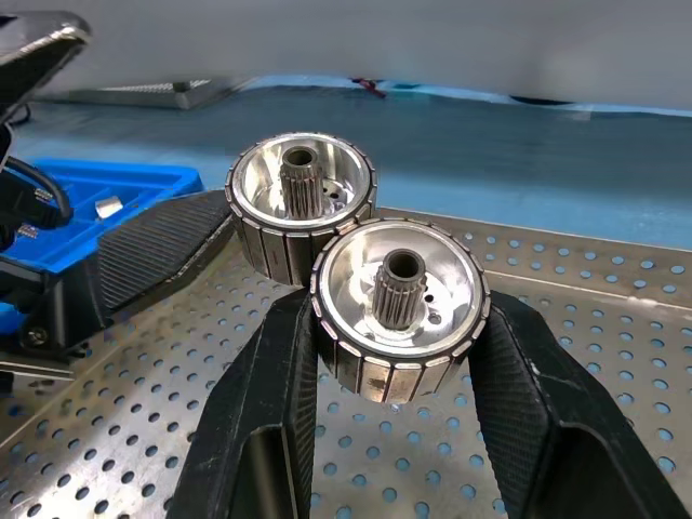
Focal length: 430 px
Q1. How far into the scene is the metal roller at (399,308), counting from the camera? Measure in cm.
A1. around 8.1 cm

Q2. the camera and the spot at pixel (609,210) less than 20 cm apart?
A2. no

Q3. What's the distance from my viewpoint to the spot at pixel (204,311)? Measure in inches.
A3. around 11.9 in

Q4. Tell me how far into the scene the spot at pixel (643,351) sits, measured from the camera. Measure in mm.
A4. around 229 mm

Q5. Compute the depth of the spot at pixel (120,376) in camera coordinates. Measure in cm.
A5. around 26.2 cm

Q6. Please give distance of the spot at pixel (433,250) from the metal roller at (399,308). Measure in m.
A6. around 0.019 m

